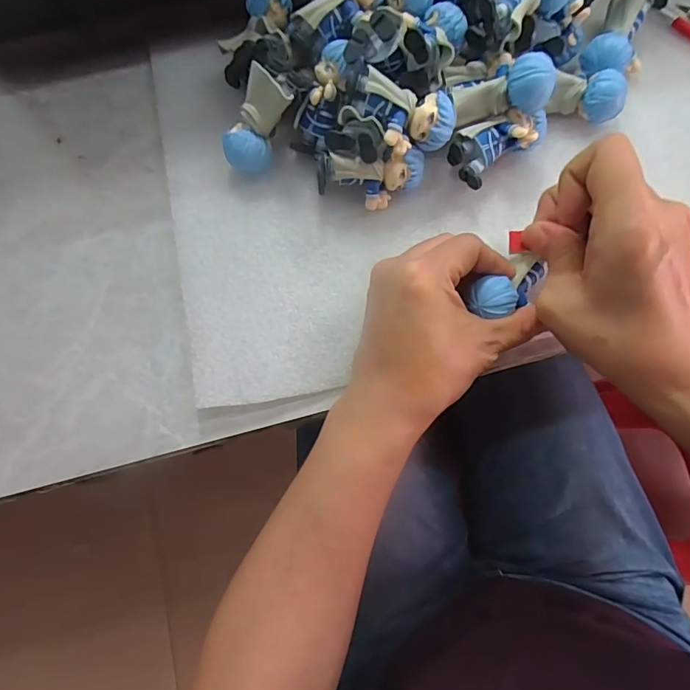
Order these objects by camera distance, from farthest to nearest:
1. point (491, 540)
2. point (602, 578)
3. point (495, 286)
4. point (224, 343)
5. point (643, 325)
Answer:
point (491, 540) > point (602, 578) > point (224, 343) > point (495, 286) > point (643, 325)

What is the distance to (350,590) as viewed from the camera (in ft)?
0.766

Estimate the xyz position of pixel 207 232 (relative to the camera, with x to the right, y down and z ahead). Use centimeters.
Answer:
(-8.3, -6.8, 28.3)

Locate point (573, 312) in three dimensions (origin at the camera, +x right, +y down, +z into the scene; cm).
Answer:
(10.4, -1.5, 21.2)

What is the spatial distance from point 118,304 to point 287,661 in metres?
0.213

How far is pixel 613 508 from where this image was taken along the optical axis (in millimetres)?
390

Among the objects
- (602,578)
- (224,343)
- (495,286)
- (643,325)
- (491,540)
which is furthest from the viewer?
(491,540)

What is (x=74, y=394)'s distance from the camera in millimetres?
267

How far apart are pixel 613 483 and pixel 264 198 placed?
36.8cm

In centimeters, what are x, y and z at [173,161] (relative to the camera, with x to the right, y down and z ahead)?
(-10.7, -11.4, 29.5)

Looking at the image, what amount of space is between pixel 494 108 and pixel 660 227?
0.129m

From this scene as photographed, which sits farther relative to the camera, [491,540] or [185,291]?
[491,540]

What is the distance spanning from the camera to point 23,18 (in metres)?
0.309

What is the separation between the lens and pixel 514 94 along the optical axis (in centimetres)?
25.8

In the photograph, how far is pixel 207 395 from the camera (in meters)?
0.252

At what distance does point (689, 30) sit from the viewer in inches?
12.16

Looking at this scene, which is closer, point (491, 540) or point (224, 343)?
point (224, 343)

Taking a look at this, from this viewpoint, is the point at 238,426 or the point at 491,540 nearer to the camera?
the point at 238,426

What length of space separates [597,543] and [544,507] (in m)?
0.050

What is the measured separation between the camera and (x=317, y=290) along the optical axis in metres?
0.276

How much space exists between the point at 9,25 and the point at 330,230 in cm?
24.7

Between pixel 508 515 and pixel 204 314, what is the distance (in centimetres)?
33.0

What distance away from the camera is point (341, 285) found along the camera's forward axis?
277 millimetres
